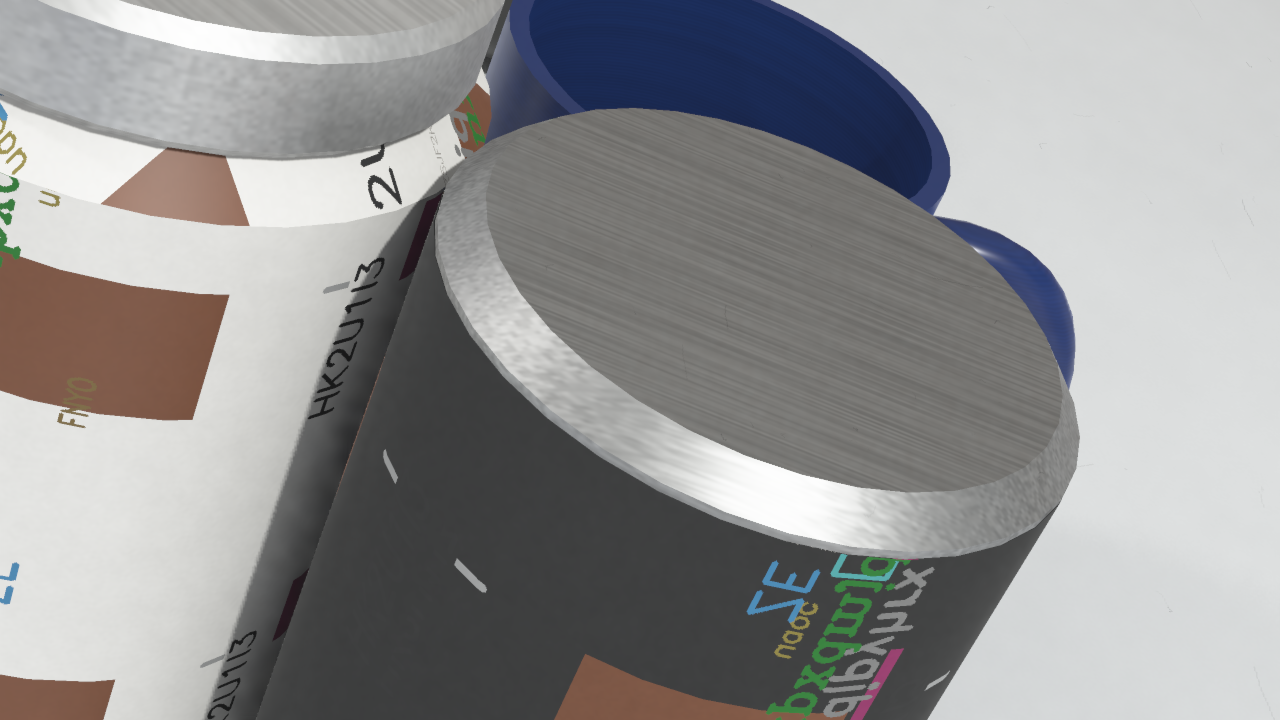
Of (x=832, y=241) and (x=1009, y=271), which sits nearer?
(x=832, y=241)

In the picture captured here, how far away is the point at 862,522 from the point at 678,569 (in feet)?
0.06

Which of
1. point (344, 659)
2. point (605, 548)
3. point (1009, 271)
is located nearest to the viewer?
point (605, 548)

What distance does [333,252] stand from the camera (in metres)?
0.23

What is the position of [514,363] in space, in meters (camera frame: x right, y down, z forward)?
(-0.012, 0.000, 0.202)

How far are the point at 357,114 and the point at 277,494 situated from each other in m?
0.05

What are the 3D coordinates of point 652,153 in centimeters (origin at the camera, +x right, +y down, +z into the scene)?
(0.1, -2.3, 23.8)

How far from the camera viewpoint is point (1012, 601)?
386 mm

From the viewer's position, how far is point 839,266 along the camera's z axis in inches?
9.14

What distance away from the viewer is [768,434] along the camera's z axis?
0.20 metres

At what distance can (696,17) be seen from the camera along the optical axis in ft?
1.11

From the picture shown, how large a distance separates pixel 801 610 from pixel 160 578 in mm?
84

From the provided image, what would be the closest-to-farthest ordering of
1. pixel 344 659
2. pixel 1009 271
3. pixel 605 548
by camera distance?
pixel 605 548 → pixel 344 659 → pixel 1009 271

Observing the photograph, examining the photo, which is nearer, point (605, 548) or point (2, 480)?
point (605, 548)

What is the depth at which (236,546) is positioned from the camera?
9.85 inches

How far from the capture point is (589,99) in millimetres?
344

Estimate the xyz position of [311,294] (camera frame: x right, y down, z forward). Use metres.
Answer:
(-0.036, -0.007, 0.229)

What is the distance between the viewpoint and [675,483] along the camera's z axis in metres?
0.20

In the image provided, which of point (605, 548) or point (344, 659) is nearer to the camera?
point (605, 548)

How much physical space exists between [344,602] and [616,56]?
0.14 m

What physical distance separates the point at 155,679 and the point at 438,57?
88 millimetres

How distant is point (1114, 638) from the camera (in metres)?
0.39
